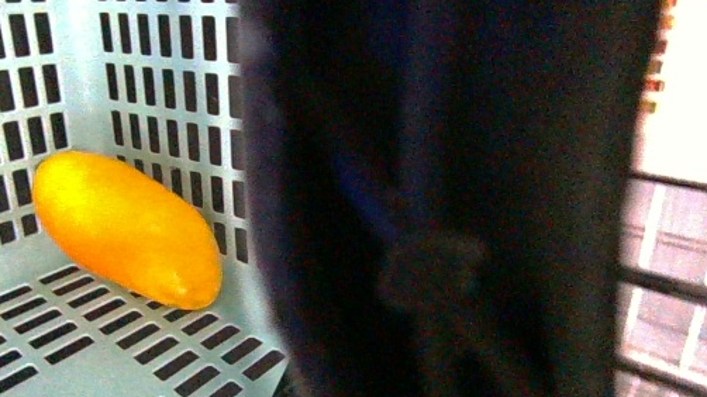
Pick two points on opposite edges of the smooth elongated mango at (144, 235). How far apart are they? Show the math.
True size ≈ 11.5 cm
Edges: (34, 180), (220, 273)
Size in the image = sqrt((220 - 34)^2 + (273 - 180)^2) = 208 px
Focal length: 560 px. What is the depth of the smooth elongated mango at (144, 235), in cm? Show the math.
Distance from the camera = focal length * true size / size in the image = 560 * 11.5 / 208 = 31.0 cm
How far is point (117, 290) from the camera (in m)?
0.31
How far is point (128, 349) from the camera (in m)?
0.27
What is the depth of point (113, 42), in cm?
29.8
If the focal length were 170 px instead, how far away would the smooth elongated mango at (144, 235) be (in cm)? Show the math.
Distance from the camera = focal length * true size / size in the image = 170 * 11.5 / 208 = 9.4 cm
